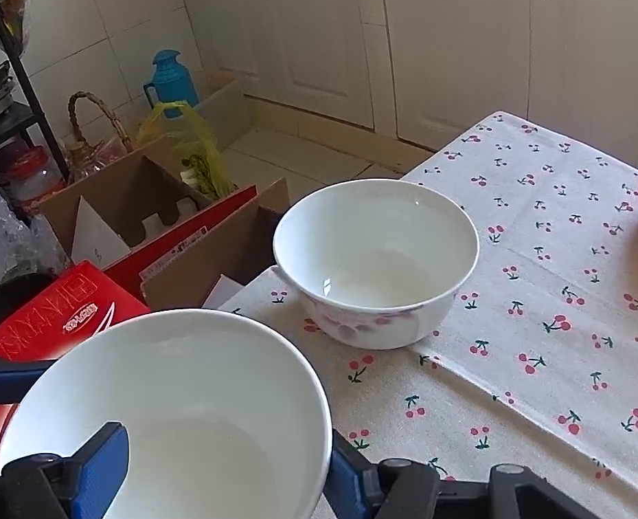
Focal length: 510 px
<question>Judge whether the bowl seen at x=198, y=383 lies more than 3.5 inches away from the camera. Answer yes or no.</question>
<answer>yes</answer>
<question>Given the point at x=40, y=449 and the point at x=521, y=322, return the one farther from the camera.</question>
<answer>point at x=521, y=322</answer>
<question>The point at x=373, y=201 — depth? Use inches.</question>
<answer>12.3</answer>
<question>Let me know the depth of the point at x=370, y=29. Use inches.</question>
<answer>47.2</answer>
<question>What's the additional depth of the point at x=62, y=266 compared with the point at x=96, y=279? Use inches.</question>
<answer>14.6</answer>
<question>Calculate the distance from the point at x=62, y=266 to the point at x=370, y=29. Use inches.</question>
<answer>36.1</answer>
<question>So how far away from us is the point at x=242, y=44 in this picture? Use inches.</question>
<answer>61.8</answer>
